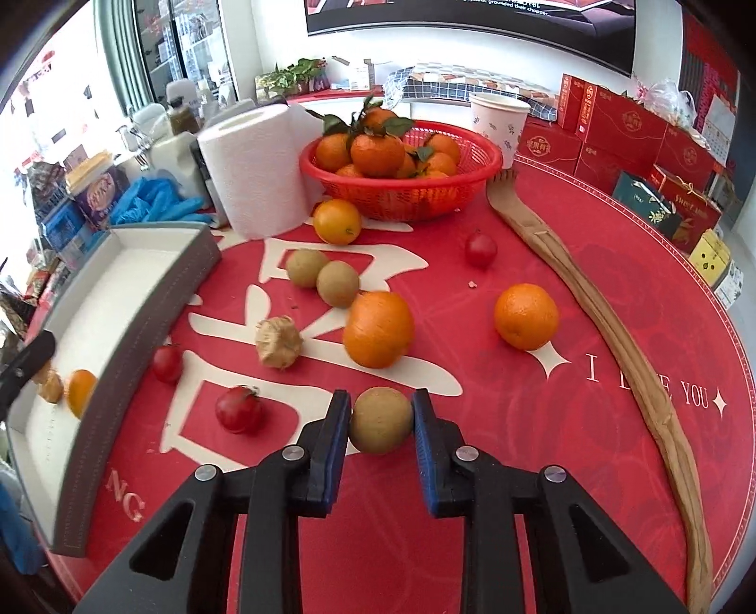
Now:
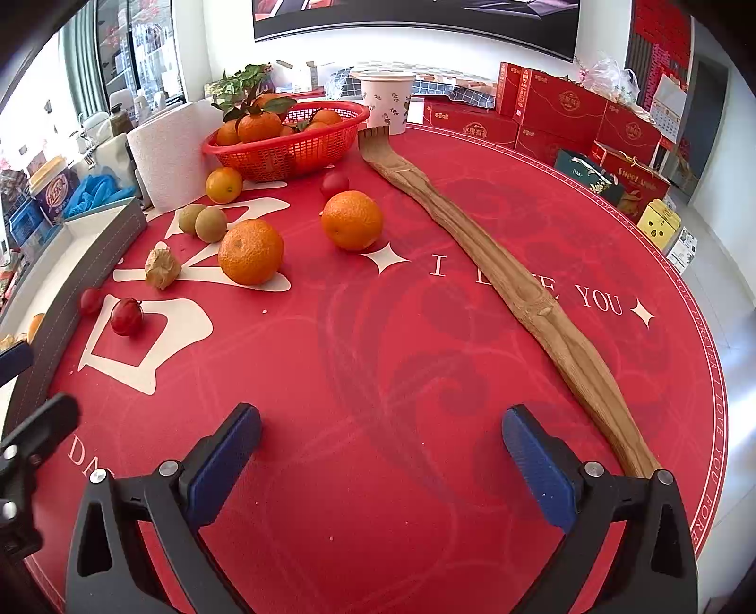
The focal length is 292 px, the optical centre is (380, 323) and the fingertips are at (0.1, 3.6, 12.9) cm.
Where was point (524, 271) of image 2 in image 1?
[653, 374]
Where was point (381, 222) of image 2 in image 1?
[556, 323]
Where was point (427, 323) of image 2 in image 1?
[589, 436]
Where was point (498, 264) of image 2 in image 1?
[637, 368]
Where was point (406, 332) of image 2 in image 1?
[574, 447]
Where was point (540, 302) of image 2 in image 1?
[665, 411]
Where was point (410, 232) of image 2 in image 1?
[563, 321]
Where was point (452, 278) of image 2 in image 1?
[604, 383]
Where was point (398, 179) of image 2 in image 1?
[539, 245]
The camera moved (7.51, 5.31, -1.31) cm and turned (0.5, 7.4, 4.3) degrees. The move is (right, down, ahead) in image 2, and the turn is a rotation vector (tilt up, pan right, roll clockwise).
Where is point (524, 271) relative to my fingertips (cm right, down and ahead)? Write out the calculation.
Match in image 1: (653, 374)
Lens distortion: too large to triangulate
Estimated depth ~ 15.4 cm
Right of the camera ~ 8.4 cm
Down from the camera ~ -3.0 cm
From the fingertips = (right, down, depth) - fingertips = (8.4, -3.0, 15.4) - (0.1, 3.6, 12.9) = (8.3, -6.6, 2.5) cm
Between the fingers? no
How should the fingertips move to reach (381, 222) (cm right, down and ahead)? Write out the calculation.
Match in image 1: (556, 323)
Lens distortion: too large to triangulate
Estimated depth ~ 15.8 cm
Right of the camera ~ 0.0 cm
Down from the camera ~ -5.7 cm
From the fingertips = (right, down, depth) - fingertips = (0.0, -5.7, 15.8) - (0.1, 3.6, 12.9) = (-0.1, -9.3, 2.9) cm
Between the fingers? no
